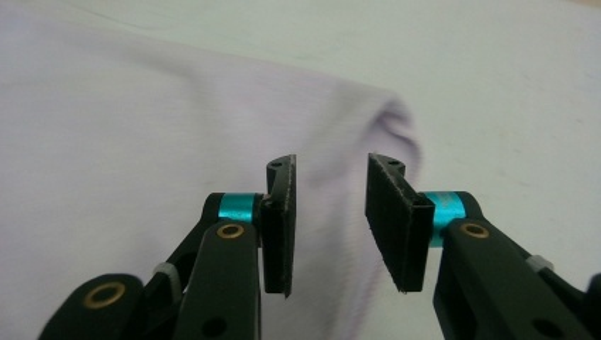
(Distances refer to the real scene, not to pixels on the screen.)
The Euclidean distance from the spot at (159, 37) to the spot at (401, 24) measures 197 millimetres.
The Euclidean distance from the spot at (247, 140) to the spot at (148, 51) measures 124 millimetres.
The Euclidean distance from the spot at (570, 132) to the spot at (328, 75) measures 154 millimetres.
The camera sees the spot at (148, 51) at a depth of 232 millimetres.
The spot at (570, 132) has a depth from the camera of 187 millimetres.
Looking through the camera, the spot at (328, 75) is about 214 millimetres away.
The image puts the spot at (401, 24) at a depth of 253 millimetres.
